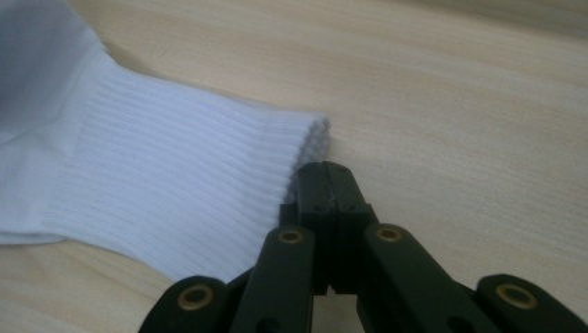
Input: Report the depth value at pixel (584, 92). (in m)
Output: 0.116
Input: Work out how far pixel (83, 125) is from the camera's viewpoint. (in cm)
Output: 14.7
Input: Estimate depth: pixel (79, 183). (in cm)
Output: 14.1
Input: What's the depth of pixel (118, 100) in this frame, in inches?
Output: 5.7
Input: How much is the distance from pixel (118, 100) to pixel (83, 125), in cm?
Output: 2.1
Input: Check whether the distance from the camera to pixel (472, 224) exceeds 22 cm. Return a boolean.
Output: false
